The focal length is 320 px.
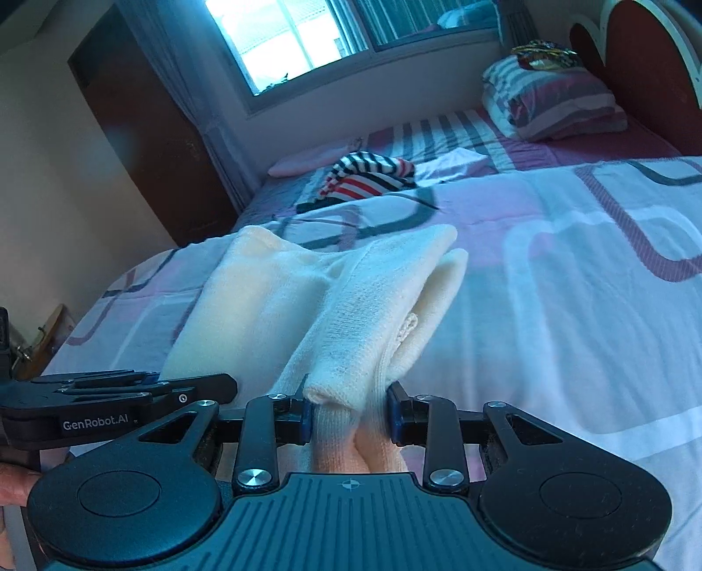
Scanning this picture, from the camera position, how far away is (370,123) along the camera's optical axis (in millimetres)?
1732

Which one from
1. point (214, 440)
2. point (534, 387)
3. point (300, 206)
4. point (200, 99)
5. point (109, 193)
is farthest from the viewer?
point (109, 193)

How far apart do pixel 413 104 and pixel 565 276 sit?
1770 millimetres

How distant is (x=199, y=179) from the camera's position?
2111 millimetres

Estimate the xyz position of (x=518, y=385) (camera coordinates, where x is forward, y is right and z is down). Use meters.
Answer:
(0.197, 0.114, 0.055)

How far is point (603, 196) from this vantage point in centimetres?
28.9

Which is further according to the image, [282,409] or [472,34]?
[472,34]

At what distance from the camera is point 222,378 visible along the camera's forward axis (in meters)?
0.15

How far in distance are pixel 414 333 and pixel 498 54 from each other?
1928 mm

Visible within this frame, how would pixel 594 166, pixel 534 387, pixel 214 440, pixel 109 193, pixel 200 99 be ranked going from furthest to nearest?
pixel 109 193
pixel 200 99
pixel 594 166
pixel 534 387
pixel 214 440

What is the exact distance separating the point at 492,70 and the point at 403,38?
0.63 metres

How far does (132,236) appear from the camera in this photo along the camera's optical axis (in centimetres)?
229.8

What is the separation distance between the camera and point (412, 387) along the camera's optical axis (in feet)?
0.75

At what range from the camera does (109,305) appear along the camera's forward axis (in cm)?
60.7

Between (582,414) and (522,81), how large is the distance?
1.33 metres

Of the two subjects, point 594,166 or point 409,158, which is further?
point 409,158

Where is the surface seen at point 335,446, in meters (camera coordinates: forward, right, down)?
(0.112, -0.005, 0.052)

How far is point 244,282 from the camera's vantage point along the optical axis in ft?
0.60

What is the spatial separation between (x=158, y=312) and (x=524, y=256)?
1.761ft

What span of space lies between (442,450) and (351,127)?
79.51 inches

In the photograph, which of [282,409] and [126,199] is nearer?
[282,409]

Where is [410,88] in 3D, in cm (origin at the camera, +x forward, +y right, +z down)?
(154.1, 34.2, -121.6)

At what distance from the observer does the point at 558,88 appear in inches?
32.49
